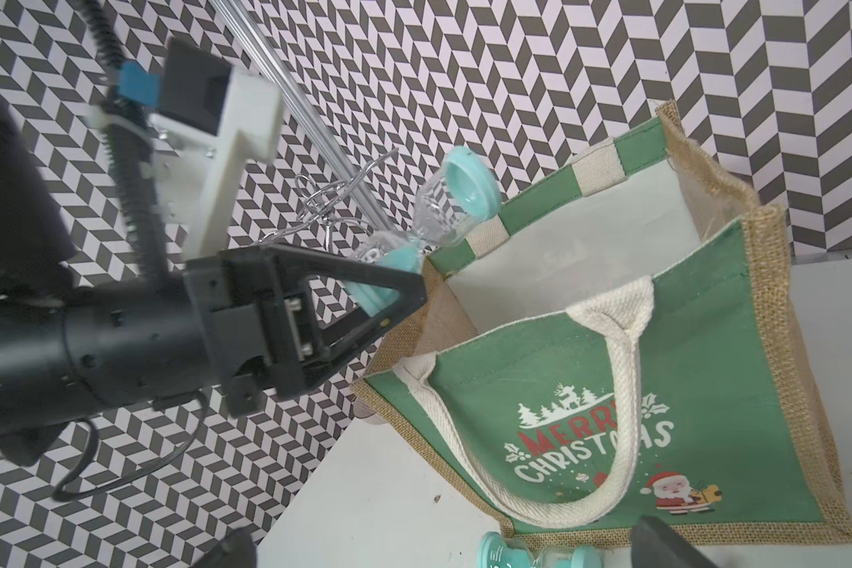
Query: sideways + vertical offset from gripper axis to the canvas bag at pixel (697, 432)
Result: right: 16.6 cm, then down: 6.4 cm
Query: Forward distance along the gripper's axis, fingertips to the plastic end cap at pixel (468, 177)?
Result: about 15.6 cm
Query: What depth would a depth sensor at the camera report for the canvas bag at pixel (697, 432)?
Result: about 22.7 cm
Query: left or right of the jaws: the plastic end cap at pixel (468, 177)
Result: right
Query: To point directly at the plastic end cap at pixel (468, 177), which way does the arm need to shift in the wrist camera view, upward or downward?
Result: up
